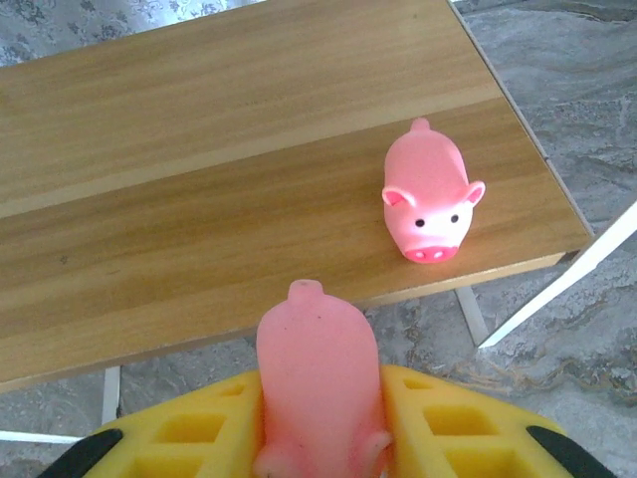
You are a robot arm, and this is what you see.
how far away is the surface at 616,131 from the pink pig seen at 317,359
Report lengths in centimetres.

40.2 centimetres.

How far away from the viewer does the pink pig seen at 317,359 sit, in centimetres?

7.5 centimetres.

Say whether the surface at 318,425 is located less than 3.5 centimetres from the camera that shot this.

No.

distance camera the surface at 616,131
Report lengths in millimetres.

348 millimetres.

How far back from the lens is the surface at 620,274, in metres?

0.291 metres.

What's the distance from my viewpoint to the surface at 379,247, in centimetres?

14.9 centimetres.

